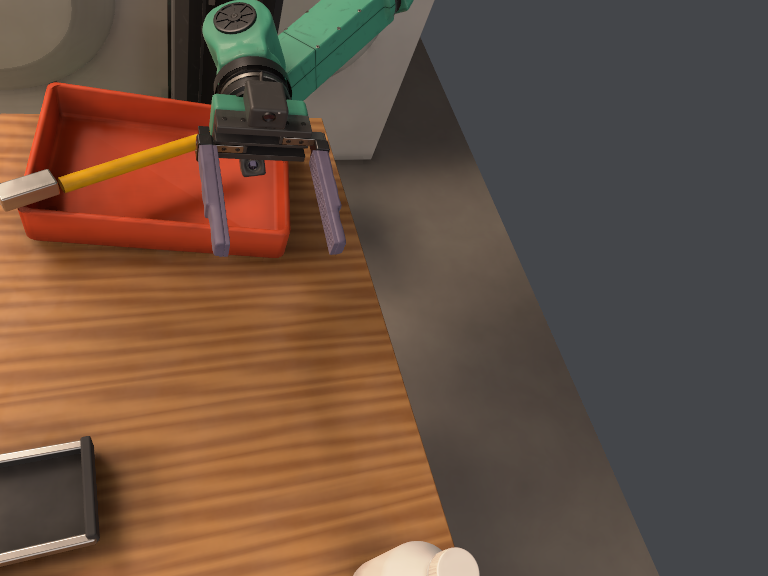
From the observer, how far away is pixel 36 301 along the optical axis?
57.4cm

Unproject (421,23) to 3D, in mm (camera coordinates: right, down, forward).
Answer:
(93, -659, 1488)

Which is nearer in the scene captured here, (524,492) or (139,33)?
(139,33)

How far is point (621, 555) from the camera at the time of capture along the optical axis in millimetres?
1460

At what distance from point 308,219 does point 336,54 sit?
18.9 centimetres

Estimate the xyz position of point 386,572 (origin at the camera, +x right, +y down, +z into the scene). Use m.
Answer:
(0.002, 0.207, 0.435)

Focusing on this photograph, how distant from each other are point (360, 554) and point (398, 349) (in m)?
1.035

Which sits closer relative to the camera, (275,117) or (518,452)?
(275,117)

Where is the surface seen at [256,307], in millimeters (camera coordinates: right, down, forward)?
(-136, 21, 639)

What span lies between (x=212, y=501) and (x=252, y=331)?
0.566 ft

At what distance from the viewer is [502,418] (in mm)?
1558

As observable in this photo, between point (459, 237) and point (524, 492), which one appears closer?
point (524, 492)

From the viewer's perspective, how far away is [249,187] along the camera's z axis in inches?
27.93

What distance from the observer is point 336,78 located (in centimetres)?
156.7

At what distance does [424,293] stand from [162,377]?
1167 millimetres

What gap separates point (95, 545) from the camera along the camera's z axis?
487 millimetres

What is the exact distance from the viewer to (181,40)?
3.658 ft

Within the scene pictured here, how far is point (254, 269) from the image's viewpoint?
0.662m

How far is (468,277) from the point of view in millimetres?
1768

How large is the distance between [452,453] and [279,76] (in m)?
1.137

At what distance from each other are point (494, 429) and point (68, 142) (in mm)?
1197

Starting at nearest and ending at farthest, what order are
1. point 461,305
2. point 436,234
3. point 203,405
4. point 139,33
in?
point 203,405
point 139,33
point 461,305
point 436,234

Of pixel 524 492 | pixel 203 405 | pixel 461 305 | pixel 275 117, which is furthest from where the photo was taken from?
pixel 461 305
